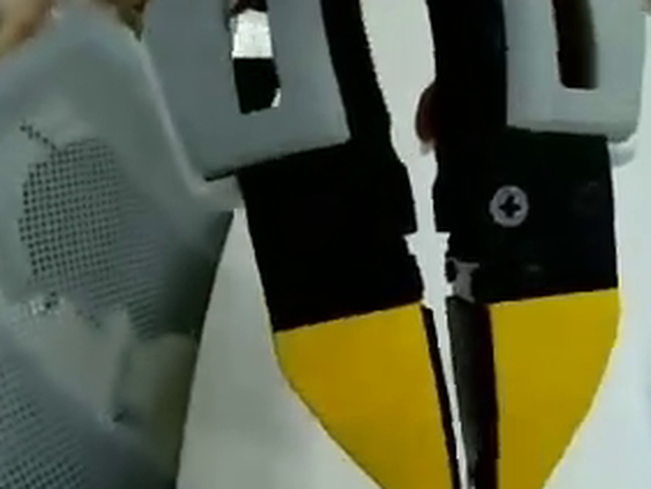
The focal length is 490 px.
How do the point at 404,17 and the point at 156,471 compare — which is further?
the point at 404,17

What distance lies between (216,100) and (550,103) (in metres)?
0.045

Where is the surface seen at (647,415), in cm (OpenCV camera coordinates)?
(14.7, 7.9, 18.2)

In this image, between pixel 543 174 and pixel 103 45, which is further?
pixel 103 45

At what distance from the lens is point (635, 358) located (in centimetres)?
20.3

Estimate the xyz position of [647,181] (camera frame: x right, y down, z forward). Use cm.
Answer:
(22.4, -5.2, 29.3)

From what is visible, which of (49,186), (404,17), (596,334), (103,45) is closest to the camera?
(596,334)

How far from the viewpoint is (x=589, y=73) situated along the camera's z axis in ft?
0.199

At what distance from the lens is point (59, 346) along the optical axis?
0.191m

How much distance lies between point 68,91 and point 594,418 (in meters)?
0.295

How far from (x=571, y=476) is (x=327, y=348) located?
0.167 meters

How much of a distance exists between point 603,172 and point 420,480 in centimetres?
5.4

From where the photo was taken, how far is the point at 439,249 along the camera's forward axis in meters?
0.259

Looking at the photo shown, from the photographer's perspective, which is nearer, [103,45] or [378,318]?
[378,318]

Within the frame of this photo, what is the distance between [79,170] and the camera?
8.48 inches

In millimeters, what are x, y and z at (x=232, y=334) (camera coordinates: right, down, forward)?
(-46, 42, 235)

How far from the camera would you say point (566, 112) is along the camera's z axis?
0.061m

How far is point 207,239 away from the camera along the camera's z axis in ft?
0.928

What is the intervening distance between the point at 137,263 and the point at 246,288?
2.34 inches

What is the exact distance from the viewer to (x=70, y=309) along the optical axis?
0.200 meters

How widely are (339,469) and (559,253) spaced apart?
15.6 centimetres

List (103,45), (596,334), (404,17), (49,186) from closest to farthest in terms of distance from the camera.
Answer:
(596,334) < (49,186) < (103,45) < (404,17)

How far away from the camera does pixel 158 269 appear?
250mm
